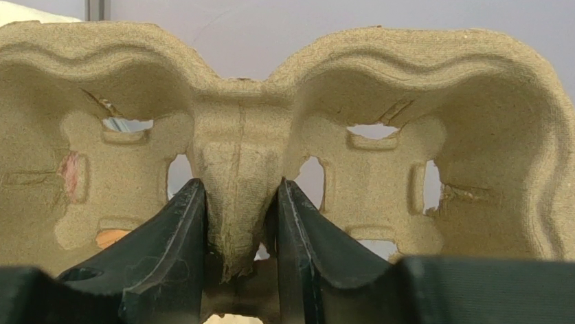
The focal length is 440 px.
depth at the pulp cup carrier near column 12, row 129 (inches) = 6
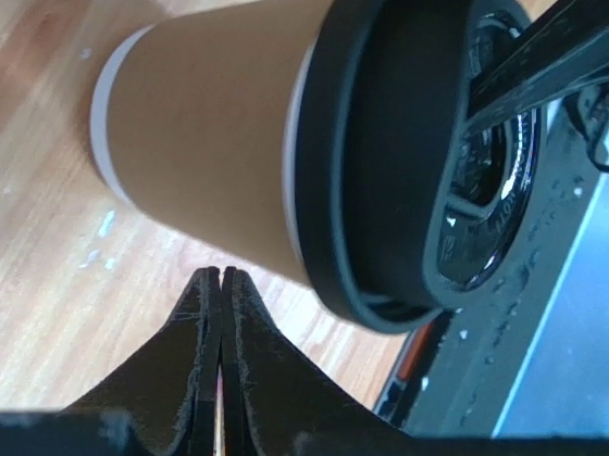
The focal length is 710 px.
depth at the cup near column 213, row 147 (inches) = 6
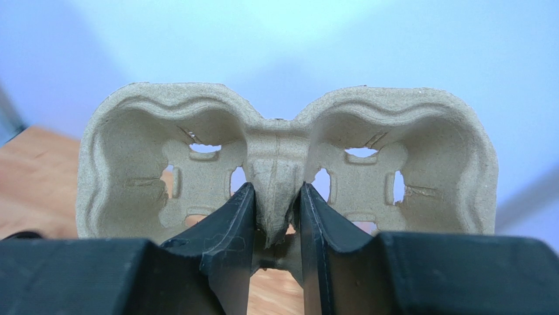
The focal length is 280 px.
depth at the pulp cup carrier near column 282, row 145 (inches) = 5
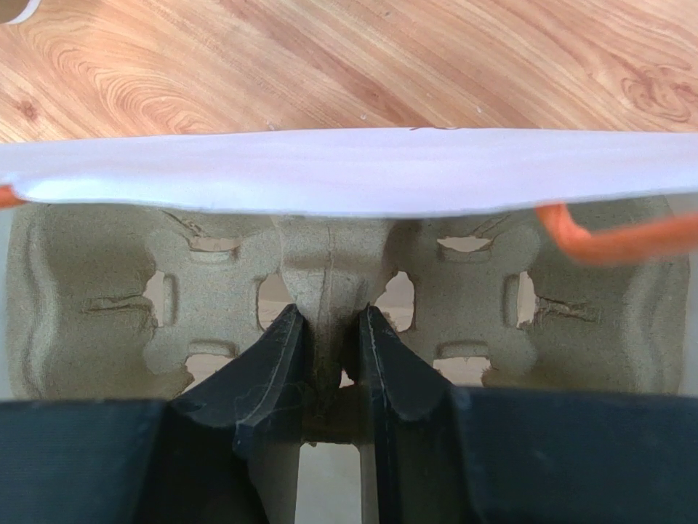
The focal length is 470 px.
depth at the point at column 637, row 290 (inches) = 6
